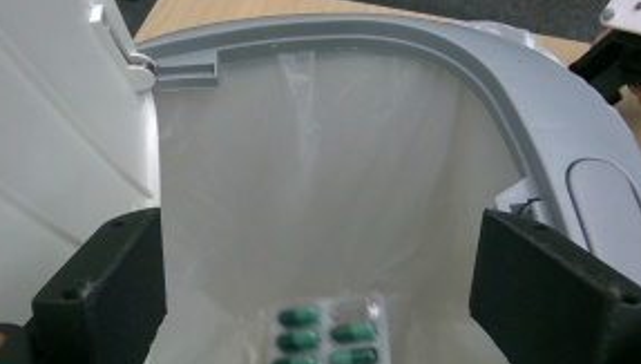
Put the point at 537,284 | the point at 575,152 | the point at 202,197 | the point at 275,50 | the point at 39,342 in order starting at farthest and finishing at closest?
1. the point at 202,197
2. the point at 275,50
3. the point at 575,152
4. the point at 537,284
5. the point at 39,342

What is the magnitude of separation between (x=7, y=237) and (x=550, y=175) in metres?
0.146

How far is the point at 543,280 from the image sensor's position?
0.084 meters

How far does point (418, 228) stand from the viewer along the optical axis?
0.228 metres

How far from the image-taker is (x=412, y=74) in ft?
0.630

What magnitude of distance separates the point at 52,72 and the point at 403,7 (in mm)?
1486

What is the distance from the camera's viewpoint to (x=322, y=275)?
0.853ft

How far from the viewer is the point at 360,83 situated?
197 millimetres

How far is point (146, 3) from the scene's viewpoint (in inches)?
60.01

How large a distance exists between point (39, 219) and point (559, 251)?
0.106 m

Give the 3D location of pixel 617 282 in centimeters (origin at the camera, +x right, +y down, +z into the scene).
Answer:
(4.4, 1.5, 7.5)

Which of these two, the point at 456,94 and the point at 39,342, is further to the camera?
the point at 456,94

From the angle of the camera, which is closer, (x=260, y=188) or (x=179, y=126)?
(x=179, y=126)

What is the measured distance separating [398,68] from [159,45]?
3.57 inches

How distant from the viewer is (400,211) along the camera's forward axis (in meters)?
0.227

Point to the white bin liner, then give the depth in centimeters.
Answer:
(340, 197), 22.8 centimeters

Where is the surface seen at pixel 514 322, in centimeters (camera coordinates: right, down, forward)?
(3.5, 2.6, 9.1)

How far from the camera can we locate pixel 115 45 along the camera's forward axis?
0.162m
